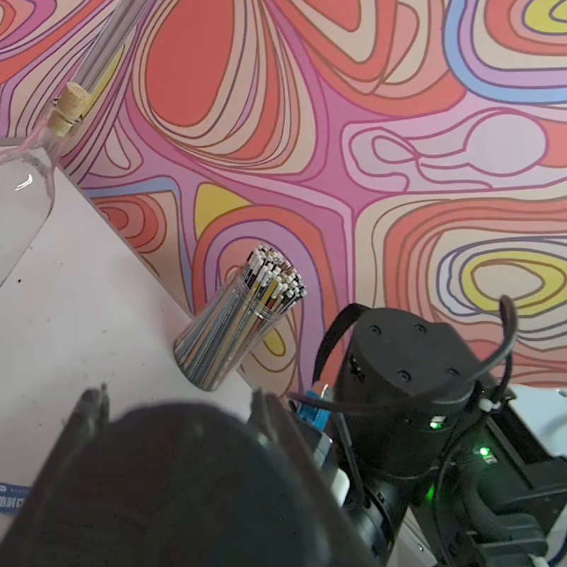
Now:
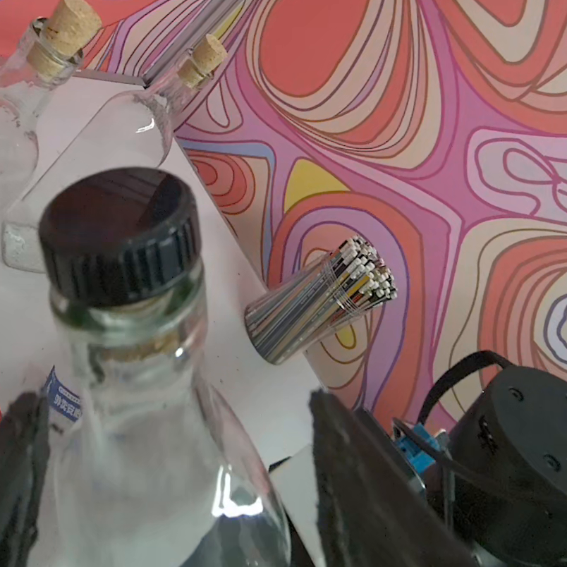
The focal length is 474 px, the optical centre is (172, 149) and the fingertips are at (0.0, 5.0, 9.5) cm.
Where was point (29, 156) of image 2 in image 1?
out of view
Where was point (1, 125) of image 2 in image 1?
out of view
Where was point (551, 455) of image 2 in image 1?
[404, 370]
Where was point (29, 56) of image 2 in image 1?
out of view
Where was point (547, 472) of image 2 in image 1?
[401, 383]
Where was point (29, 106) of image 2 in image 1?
out of view
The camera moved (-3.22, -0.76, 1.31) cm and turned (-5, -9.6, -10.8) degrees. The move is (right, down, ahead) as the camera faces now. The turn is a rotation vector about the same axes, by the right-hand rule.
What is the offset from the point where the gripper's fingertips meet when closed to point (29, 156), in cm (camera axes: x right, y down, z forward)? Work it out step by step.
In image 1: out of view, so can't triangulate
Depth by eye ≈ 26.4 cm
Right of the camera = (x - centre x) · depth / focal length = (29 - 172) · 26.4 / 474 = -8.0 cm
Down from the camera = (y - centre y) · depth / focal length = (156 - 149) · 26.4 / 474 = 0.4 cm
Offset = (right, down, depth) - fingertips = (-8.0, 0.4, 26.4) - (0.0, 5.0, 9.5) = (-8.0, -4.6, 16.9) cm
Would the fingertips close on that exact spot? no
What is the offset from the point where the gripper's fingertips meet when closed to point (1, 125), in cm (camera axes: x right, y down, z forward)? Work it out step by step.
In image 1: out of view, so can't triangulate
Depth by eye ≈ 24.5 cm
Right of the camera = (x - centre x) · depth / focal length = (1 - 172) · 24.5 / 474 = -8.8 cm
Down from the camera = (y - centre y) · depth / focal length = (125 - 149) · 24.5 / 474 = -1.2 cm
Offset = (right, down, depth) - fingertips = (-8.8, -1.2, 24.5) - (0.0, 5.0, 9.5) = (-8.8, -6.2, 15.0) cm
Would the fingertips close on that exact spot? no
